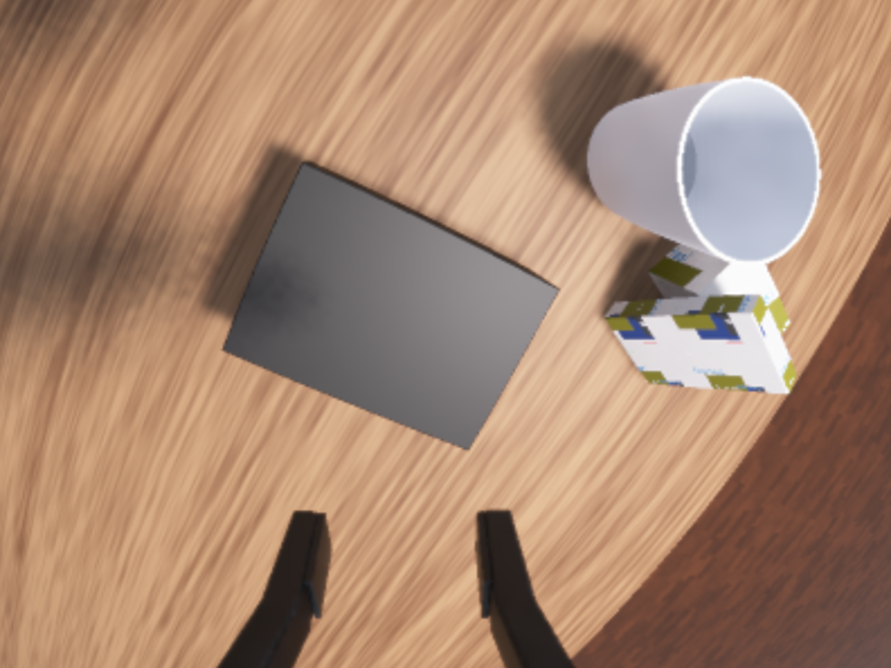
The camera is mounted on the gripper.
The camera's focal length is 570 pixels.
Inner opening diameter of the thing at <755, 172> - 71 mm
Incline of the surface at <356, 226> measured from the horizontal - 0°
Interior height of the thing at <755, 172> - 90 mm
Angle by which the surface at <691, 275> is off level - 90°
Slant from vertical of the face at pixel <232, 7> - 90°
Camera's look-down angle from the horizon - 70°
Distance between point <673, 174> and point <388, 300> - 122 mm
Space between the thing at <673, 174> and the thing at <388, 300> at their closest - 49 mm
